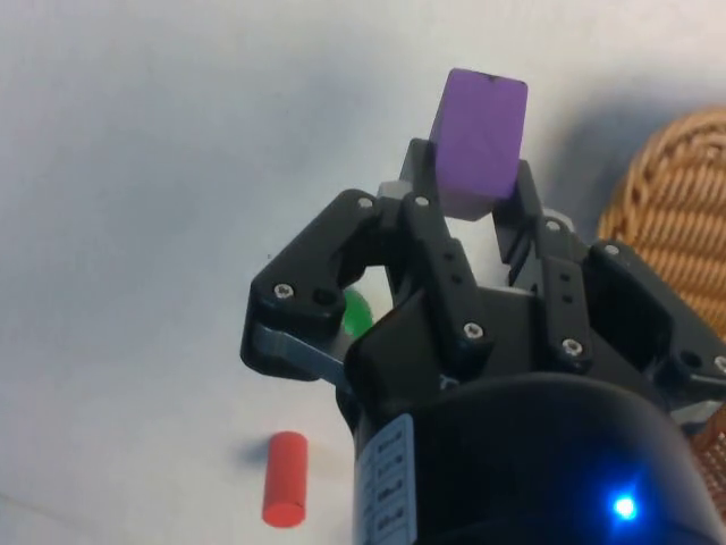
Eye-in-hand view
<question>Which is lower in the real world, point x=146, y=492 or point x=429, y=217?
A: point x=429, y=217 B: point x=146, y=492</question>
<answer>B</answer>
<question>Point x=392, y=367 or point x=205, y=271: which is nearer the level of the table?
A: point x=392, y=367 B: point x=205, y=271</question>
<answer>B</answer>
